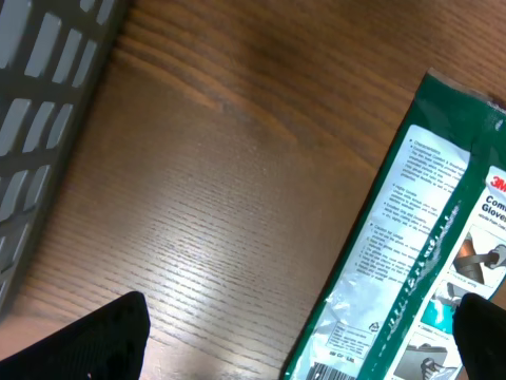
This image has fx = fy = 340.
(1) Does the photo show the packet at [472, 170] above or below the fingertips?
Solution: above
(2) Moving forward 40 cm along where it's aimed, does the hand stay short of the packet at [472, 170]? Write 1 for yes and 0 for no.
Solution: 0
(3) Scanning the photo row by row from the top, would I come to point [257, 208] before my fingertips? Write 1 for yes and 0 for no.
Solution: 1
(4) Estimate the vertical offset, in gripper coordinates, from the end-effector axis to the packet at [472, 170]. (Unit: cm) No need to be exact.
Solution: 3 down
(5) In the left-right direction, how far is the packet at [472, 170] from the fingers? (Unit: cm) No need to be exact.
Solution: 13 right
